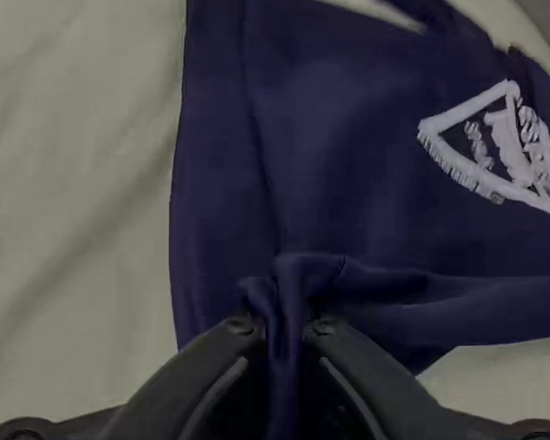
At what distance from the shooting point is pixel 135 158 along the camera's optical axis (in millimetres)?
211

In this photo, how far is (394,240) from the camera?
0.749 feet

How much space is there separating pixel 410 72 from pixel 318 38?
0.100 m

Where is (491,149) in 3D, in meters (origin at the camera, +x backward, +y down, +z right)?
(-0.315, -0.065, 0.222)

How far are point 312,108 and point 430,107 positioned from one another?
0.437ft

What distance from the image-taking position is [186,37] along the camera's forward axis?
259 millimetres

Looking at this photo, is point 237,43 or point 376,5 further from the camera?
point 376,5

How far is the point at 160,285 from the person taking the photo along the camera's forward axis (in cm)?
18.7

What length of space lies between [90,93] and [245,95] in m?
0.114

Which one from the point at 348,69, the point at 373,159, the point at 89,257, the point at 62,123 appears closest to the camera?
the point at 89,257

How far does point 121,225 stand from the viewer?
19.3 centimetres

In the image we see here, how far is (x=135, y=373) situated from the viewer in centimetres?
16.4

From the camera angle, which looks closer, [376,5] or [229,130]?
[229,130]

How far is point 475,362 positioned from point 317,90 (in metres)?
0.246

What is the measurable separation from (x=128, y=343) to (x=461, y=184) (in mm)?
276

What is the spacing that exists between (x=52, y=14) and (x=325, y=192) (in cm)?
28.2

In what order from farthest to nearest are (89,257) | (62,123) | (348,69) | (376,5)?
1. (376,5)
2. (348,69)
3. (62,123)
4. (89,257)

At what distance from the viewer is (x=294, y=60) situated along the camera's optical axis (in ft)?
0.908

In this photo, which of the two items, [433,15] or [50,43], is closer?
[50,43]

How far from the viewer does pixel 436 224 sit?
0.811 feet

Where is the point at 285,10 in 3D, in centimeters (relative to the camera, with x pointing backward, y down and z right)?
(-29.7, -19.8, 0.9)

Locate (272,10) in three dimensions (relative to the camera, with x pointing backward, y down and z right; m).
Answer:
(-0.291, -0.193, -0.004)

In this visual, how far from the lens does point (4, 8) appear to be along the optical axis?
0.224 m
